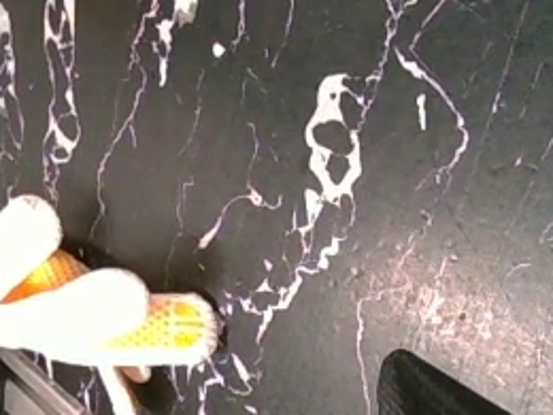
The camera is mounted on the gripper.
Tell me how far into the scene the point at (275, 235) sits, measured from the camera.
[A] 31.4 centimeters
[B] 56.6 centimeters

[A]

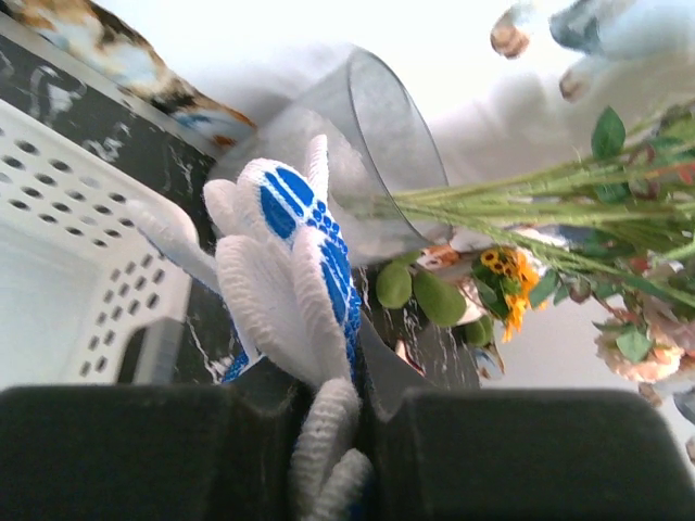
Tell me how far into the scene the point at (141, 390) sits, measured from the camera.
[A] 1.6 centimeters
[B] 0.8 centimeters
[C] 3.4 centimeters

[C]

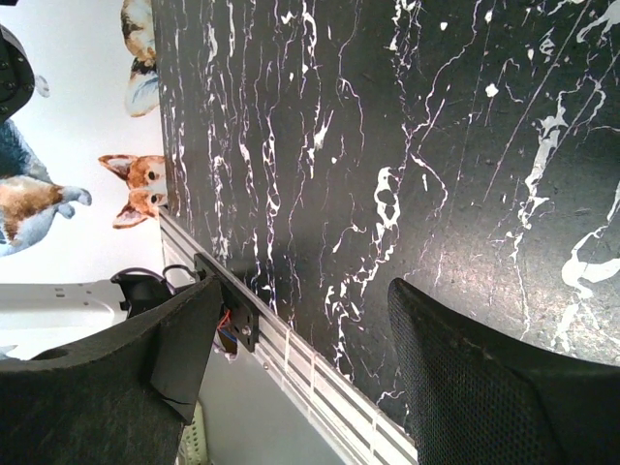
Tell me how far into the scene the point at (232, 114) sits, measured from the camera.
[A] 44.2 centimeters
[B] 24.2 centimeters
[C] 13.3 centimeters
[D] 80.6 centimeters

[A]

